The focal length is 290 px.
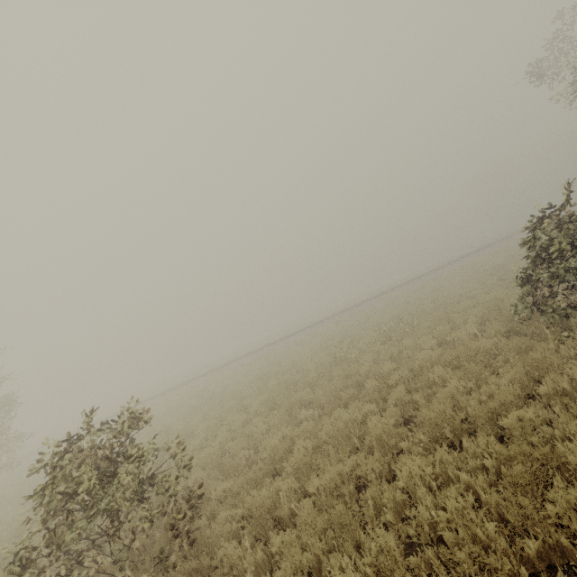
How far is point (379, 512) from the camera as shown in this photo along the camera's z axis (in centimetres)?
448

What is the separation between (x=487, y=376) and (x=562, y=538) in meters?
4.08

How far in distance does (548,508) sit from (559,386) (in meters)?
3.33

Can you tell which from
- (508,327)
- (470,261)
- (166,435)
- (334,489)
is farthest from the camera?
(470,261)

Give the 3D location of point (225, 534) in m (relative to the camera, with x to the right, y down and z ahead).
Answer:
(-1.09, 4.29, 5.04)

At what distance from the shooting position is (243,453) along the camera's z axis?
24.8 feet

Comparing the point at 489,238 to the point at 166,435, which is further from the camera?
the point at 489,238

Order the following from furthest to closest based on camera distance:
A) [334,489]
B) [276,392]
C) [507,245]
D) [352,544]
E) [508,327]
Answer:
[507,245] → [276,392] → [508,327] → [334,489] → [352,544]

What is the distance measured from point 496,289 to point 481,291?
673mm

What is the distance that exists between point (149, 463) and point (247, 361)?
16656 mm

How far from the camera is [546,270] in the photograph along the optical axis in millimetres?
6496

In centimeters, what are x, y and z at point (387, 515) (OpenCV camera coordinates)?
(136, 312, 397)

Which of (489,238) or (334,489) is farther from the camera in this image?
(489,238)

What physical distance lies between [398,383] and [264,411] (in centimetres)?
492

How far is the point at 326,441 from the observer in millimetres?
6574

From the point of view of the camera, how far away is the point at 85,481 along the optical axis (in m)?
4.89

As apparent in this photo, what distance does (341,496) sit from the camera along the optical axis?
196 inches

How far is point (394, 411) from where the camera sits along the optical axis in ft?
21.3

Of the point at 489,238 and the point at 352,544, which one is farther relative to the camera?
the point at 489,238

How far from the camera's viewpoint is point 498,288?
1368 cm

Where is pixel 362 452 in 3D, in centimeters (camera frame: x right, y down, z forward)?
(158, 347, 611)

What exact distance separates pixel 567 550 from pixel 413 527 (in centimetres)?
149
